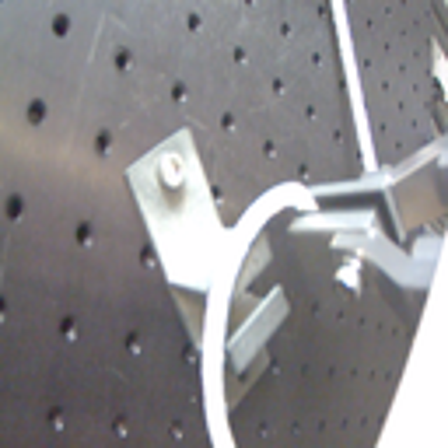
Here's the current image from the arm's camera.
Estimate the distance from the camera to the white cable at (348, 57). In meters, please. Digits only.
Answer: 0.188
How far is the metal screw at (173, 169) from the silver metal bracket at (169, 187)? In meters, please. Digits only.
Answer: 0.005
